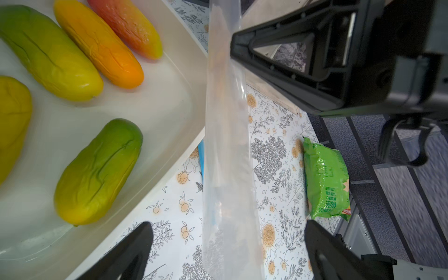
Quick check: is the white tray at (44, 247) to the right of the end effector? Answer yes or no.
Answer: no
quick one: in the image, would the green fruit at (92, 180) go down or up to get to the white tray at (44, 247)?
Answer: down
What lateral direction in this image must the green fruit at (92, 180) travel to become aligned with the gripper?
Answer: right
